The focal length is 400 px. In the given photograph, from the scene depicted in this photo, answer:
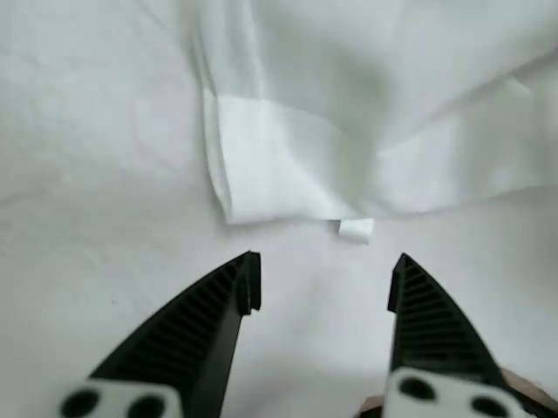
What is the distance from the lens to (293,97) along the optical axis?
5.90 inches

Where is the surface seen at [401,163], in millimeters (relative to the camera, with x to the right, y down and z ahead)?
(53, -16, 158)

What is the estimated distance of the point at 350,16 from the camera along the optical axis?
5.41 inches

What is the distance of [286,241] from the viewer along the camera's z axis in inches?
6.84

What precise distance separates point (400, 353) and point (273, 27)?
0.112 meters

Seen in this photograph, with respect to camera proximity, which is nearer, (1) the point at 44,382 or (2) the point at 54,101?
(2) the point at 54,101

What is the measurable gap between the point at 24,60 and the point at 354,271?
156mm

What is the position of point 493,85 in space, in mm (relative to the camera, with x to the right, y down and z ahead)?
(82, -44, 147)

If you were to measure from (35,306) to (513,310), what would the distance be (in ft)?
0.741

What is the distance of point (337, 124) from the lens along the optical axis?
0.506 feet

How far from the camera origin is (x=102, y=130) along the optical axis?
15.5 cm

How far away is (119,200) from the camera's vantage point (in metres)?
0.167

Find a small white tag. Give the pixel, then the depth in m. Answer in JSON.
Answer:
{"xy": [356, 229], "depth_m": 0.170}

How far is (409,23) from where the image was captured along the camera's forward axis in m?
0.138

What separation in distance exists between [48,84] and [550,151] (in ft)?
0.635

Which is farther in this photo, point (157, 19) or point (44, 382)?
point (44, 382)

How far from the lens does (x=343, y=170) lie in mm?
161
